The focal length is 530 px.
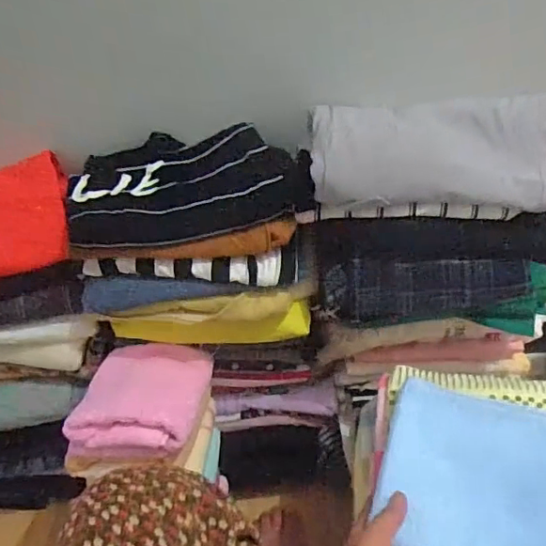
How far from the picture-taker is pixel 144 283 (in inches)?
22.88

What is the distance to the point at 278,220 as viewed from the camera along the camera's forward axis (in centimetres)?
56.5

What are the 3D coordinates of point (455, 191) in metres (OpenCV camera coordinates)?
(0.189, -0.085, 0.542)

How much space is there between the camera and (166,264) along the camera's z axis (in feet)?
1.866

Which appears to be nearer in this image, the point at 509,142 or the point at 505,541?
the point at 505,541

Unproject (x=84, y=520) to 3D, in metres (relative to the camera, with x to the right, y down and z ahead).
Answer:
(-0.121, 0.158, 0.347)

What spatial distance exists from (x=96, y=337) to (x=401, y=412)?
1.218 feet

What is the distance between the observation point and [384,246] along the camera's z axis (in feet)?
1.858

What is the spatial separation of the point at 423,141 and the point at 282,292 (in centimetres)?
22.1

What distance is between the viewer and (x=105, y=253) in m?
0.566

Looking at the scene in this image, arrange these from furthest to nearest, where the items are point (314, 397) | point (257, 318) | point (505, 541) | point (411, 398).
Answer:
point (314, 397) → point (257, 318) → point (411, 398) → point (505, 541)

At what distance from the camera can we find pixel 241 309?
0.590 meters

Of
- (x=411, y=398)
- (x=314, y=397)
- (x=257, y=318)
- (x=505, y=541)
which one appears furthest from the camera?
(x=314, y=397)

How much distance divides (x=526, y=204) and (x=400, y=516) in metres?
0.330

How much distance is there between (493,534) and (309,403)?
0.329m

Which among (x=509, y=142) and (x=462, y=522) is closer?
(x=462, y=522)

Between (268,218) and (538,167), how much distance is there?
28.4 centimetres

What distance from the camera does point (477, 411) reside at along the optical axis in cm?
52.3

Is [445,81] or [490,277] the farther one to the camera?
[445,81]

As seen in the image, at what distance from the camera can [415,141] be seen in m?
0.535

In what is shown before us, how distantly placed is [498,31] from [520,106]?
0.445 feet

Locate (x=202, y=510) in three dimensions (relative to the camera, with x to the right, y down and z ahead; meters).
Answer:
(-0.048, 0.163, 0.369)

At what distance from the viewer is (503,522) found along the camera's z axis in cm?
45.5
